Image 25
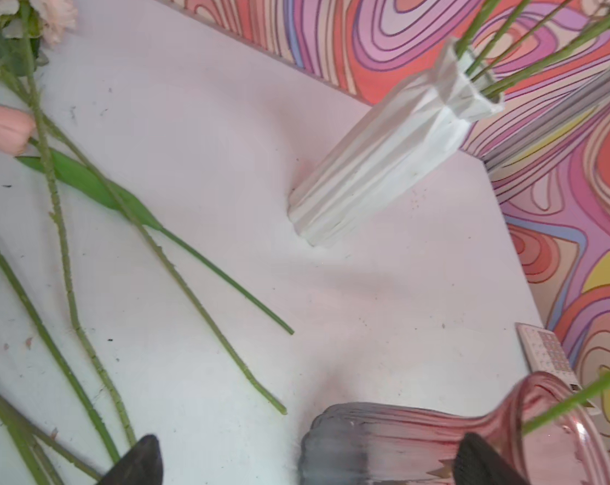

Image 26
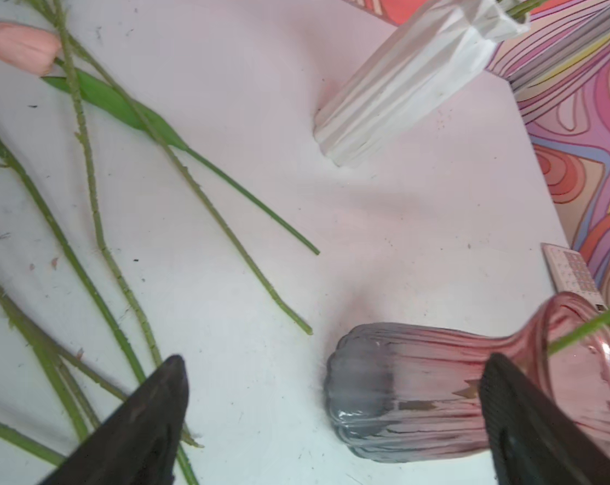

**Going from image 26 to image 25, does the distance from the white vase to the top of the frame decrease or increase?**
increase

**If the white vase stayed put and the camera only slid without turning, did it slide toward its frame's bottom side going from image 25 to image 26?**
yes

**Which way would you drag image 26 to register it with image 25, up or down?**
down

